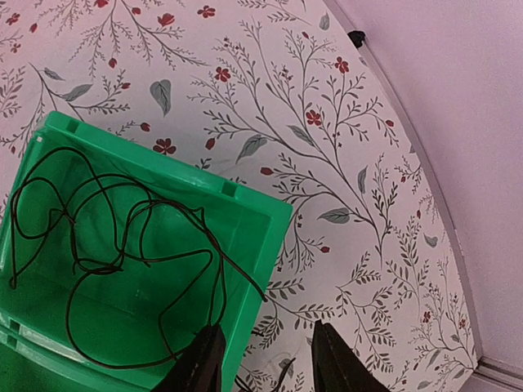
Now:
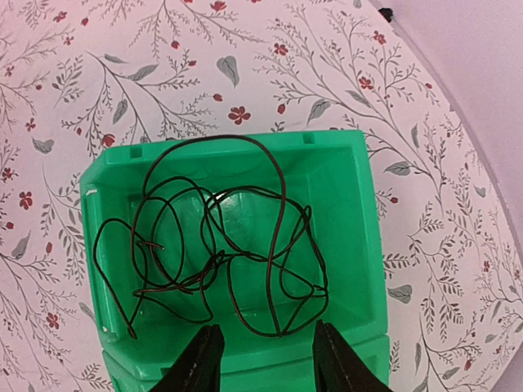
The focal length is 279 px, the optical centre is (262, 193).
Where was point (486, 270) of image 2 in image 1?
[426, 321]
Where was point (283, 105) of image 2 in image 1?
[212, 140]
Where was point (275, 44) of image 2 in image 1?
[218, 68]
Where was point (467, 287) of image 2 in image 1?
[401, 338]
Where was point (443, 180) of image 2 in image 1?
[387, 229]
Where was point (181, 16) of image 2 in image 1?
[125, 30]
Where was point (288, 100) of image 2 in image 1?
[219, 134]
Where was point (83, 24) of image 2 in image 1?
[32, 30]
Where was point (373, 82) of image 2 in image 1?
[323, 117]
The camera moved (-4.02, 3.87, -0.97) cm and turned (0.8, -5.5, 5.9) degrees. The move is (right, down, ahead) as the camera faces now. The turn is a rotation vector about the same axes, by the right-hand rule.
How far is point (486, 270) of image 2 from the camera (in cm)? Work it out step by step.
In image 1: (426, 321)
Lens distortion: too large to triangulate
Depth by eye ≈ 25.3 cm
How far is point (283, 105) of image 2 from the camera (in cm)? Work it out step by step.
In image 1: (212, 140)
Lens distortion: small
Without the rotation = (212, 140) rotated by (-0.8, 5.5, -5.9) degrees = (234, 149)
Disparity in x = 234 − 283 = -49 px
Pixels from centre = 234 − 262 = -28 px
Depth = (focal length × move right − pixels from centre × move ahead) ÷ disparity = (279 × (-4.02) − (-28) × (-0.97)) ÷ (-49) = (-1121.58 − 27.16) ÷ (-49) = -1148.74 ÷ (-49) = 23.4 cm
